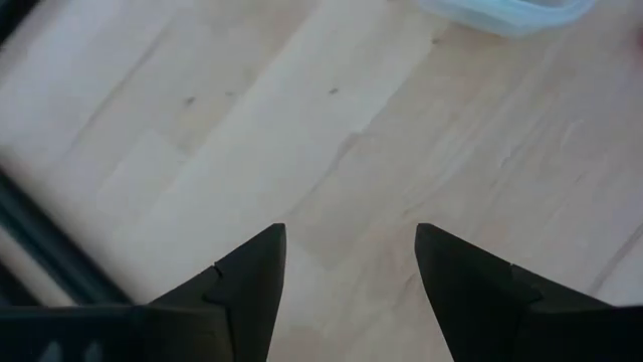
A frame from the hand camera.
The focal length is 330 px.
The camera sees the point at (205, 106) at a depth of 0.261 metres.
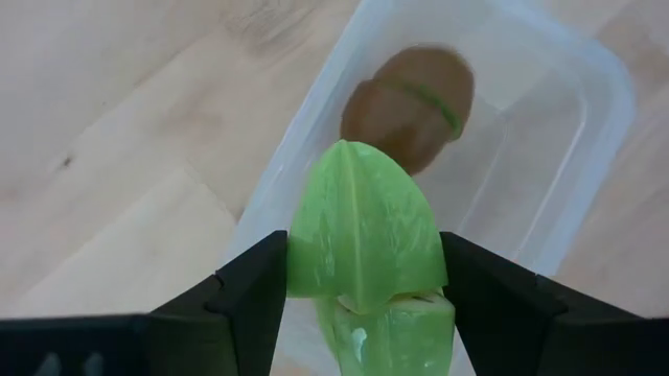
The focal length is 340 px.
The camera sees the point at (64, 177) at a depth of 0.181 metres.
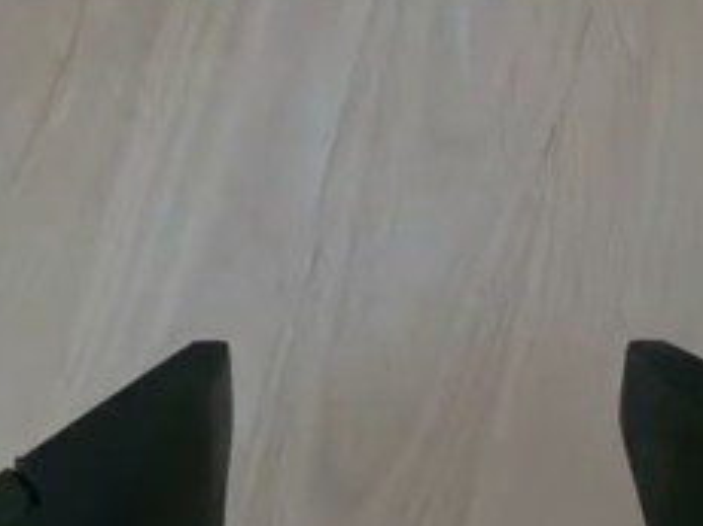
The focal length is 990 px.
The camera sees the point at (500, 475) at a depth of 0.203 metres.
